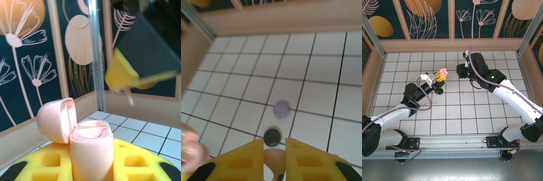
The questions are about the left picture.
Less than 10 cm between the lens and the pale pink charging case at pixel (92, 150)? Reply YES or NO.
YES

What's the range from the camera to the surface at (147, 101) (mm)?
752

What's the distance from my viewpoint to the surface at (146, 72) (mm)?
121

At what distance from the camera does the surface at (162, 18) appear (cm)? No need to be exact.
12

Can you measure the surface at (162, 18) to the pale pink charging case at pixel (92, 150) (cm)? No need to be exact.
12

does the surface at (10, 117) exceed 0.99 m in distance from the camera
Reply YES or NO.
NO

